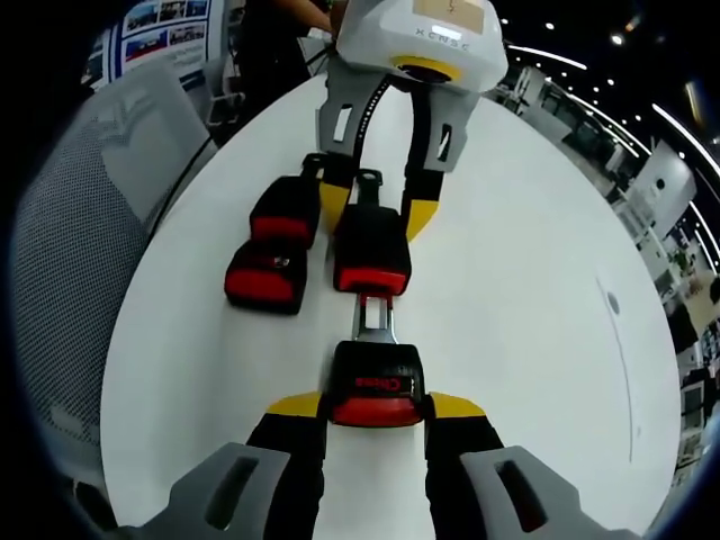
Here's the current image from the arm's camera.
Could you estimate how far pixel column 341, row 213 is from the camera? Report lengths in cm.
About 17.5 centimeters.
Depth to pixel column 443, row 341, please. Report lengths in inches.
About 6.6 inches.
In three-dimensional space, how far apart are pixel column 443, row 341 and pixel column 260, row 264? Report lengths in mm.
About 139 millimeters.
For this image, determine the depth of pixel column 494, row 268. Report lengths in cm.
About 21.6 centimeters.
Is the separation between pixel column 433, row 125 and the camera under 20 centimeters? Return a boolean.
True
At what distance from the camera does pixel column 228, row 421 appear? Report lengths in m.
About 0.112 meters.
